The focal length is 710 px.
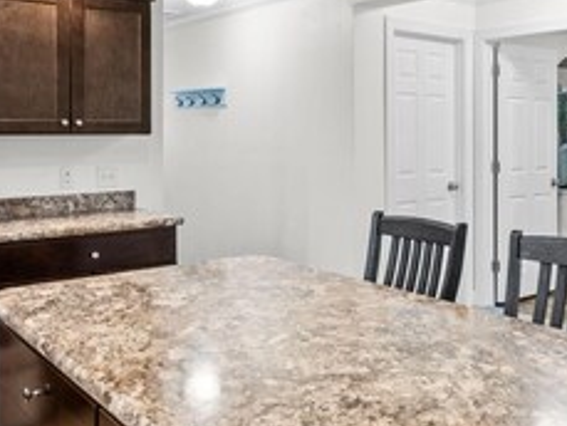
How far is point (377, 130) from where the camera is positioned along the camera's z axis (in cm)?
479

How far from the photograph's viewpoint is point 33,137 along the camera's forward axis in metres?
4.00

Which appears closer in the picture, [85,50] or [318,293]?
[318,293]

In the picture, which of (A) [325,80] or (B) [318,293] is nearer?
(B) [318,293]

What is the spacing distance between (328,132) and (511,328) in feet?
10.9

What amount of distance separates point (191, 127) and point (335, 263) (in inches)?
85.6

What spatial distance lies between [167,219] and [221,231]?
81.3 inches

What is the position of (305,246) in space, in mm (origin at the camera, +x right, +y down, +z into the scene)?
(175, 218, 5112)

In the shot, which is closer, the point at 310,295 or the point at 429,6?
the point at 310,295

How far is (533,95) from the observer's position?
5.45 m

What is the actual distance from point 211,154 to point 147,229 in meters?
2.35

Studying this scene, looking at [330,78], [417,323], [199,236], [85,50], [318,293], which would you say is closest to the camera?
[417,323]

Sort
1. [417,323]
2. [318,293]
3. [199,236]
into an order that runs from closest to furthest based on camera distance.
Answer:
[417,323] → [318,293] → [199,236]

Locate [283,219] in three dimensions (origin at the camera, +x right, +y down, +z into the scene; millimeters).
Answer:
(17, 26, 5332)

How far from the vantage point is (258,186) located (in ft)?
18.3

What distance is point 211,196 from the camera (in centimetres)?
615

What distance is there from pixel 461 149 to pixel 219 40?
222 cm

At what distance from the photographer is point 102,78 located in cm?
397

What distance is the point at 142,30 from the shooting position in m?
4.08

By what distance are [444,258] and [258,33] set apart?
3.68 metres

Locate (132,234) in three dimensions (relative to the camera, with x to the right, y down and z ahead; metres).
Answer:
(-0.77, 0.09, 3.82)

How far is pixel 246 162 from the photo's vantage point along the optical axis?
5721mm

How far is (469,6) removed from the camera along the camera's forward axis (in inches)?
206
